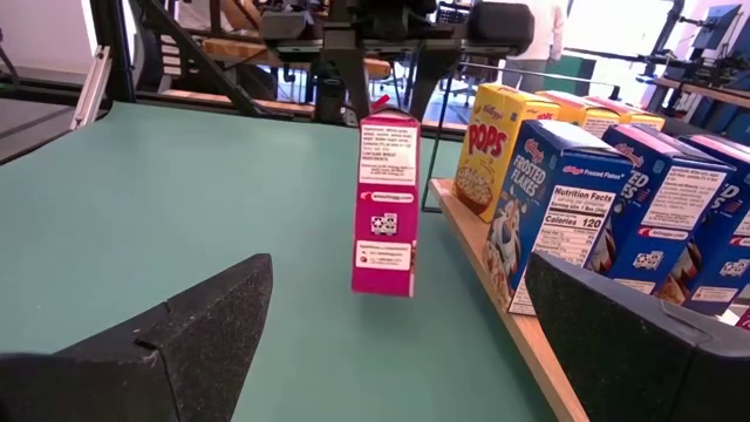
Q1. Lateral offset, tool tip to the blue cereal box located at (568, 171)?
A1. Right: 0.102 metres

Q2. Lateral offset, tool tip to the yellow box located at (506, 106)?
A2. Right: 0.109 metres

Q3. Lateral offset, tool tip to the pink box located at (387, 215)?
A3. Left: 0.004 metres

